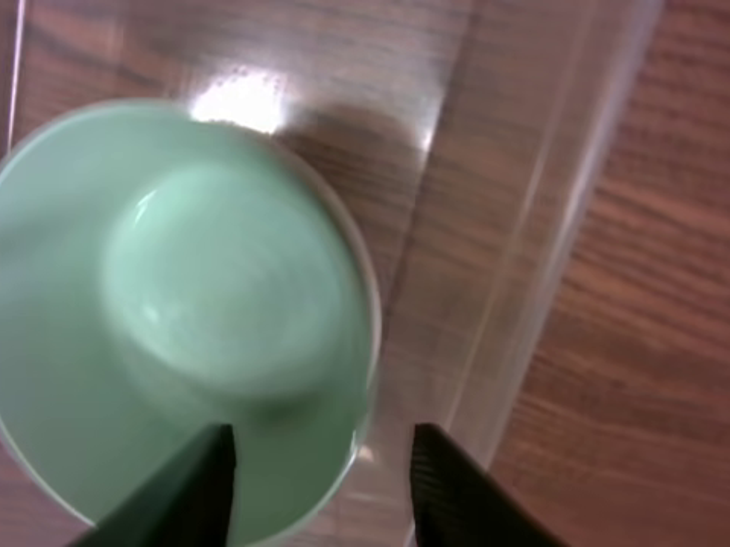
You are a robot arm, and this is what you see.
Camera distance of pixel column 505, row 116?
Roughly 19 centimetres.
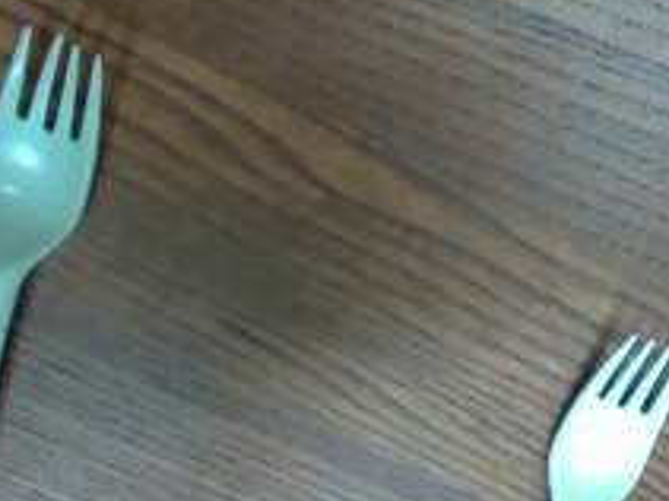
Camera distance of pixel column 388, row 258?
Roughly 26 centimetres.
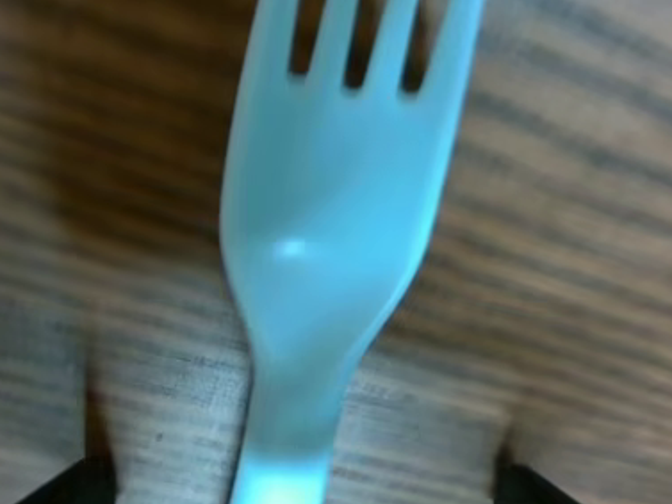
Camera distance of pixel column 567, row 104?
Roughly 7 centimetres.
